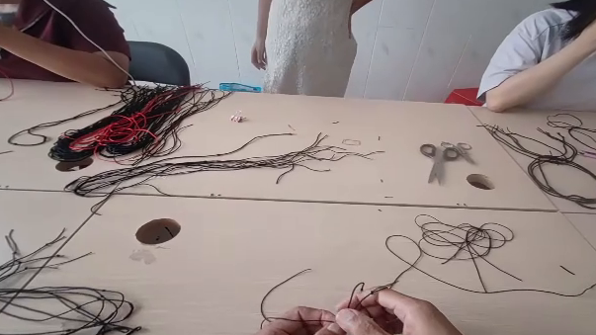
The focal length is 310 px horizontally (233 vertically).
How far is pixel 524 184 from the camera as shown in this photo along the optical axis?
0.518m

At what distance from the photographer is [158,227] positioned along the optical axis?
44.8cm

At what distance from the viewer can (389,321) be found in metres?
0.288

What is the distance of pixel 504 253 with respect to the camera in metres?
0.389

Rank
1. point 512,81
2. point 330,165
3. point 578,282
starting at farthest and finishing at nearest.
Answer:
1. point 512,81
2. point 330,165
3. point 578,282

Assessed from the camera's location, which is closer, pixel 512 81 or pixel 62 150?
pixel 62 150

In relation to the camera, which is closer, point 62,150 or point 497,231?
point 497,231

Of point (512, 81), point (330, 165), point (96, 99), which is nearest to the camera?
point (330, 165)

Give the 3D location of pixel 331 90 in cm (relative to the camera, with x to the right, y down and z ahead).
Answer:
(15.1, -42.7, 131.4)

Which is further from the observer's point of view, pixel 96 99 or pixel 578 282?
pixel 96 99

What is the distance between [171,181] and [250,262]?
24.5 centimetres

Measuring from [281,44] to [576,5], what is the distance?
2.792 ft

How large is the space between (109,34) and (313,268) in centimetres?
91.4

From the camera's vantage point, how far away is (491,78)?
2.495 feet

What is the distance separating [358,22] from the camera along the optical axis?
174.0 centimetres

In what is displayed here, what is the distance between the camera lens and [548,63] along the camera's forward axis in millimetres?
673

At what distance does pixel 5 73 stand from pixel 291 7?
80.6 cm

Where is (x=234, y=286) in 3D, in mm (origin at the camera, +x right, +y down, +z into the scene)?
(-70, 180, 361)

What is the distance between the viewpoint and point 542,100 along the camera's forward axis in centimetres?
79.4

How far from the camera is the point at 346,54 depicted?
3.881ft

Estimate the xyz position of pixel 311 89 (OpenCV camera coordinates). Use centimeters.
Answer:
(6.5, -41.8, 129.3)

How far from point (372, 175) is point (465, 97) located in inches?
51.46

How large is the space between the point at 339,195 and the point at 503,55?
68.0 cm
